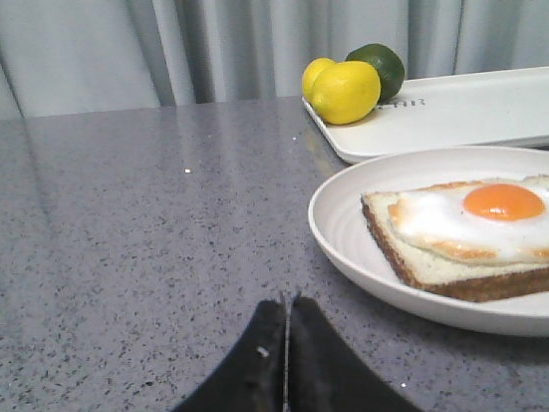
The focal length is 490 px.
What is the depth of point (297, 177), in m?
0.413
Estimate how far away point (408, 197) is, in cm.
29.2
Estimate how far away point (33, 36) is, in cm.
62.9
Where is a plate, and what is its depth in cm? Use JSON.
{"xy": [344, 238], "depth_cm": 29.6}
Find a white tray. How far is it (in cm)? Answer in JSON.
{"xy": [527, 107], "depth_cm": 55.7}
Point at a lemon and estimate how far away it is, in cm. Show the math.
Pixel: (346, 90)
Endpoints: (320, 116), (370, 66)
Size in pixels = sqrt((370 - 320)^2 + (116 - 66)^2) = 71 px
Physical size: about 7.5 cm
Depth = focal length * physical size / size in pixels = 490 * 7.5 / 71 = 51.8 cm
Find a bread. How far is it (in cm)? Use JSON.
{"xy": [423, 269], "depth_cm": 23.9}
